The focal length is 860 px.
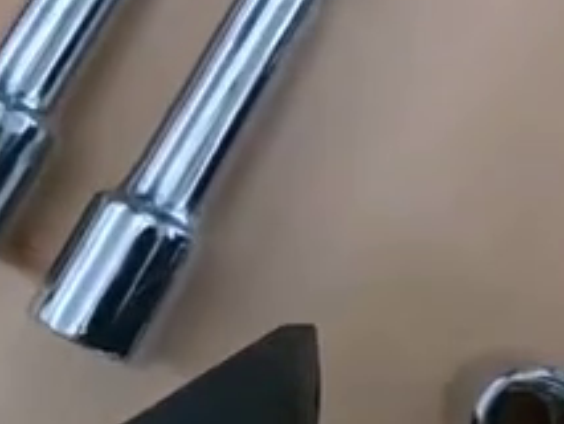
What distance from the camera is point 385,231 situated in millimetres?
123

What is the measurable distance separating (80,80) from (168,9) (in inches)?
0.63

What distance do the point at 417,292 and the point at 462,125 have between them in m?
0.03

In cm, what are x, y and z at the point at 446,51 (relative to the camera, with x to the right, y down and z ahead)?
(2.5, -2.4, 12.6)

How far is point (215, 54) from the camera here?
0.12 m

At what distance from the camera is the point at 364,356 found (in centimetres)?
12.2

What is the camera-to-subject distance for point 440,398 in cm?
12.0

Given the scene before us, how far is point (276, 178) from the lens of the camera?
0.411ft

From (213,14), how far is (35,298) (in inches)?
1.82

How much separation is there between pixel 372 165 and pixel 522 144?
0.02 metres

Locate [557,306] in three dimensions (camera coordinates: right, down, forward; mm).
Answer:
(40, 14, 121)

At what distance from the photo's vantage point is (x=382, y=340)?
0.12 metres

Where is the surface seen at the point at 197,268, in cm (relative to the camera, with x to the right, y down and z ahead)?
(-1.1, 0.8, 12.5)

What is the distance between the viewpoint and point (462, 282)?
122mm

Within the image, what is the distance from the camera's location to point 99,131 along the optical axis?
127mm

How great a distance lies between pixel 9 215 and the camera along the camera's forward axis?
0.410ft

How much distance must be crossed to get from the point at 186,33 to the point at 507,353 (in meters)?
0.07

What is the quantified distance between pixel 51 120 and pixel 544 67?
0.07m
